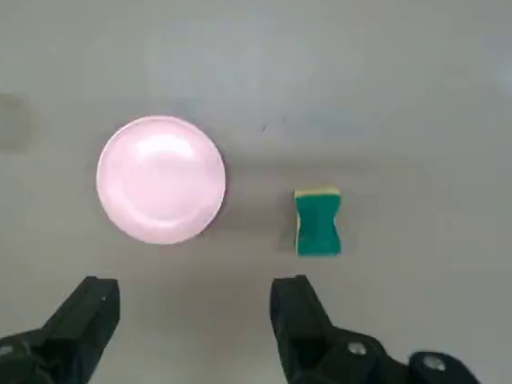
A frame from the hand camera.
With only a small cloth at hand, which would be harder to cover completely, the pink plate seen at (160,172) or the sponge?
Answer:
the pink plate
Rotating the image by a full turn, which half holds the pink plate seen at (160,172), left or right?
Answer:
left
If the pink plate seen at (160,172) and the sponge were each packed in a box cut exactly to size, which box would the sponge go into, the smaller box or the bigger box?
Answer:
the smaller box
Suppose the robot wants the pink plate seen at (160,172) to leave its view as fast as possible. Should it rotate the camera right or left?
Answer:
right
